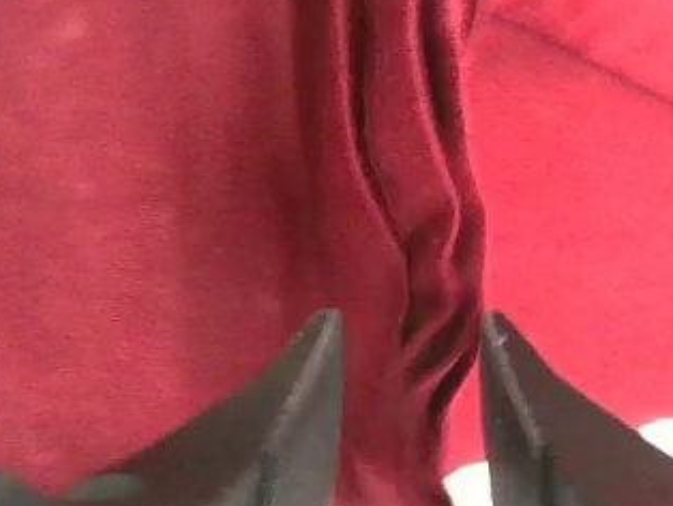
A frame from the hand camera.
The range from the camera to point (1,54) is fourteen centimetres.
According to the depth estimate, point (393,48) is fifteen centimetres from the camera.
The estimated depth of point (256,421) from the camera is ten centimetres.
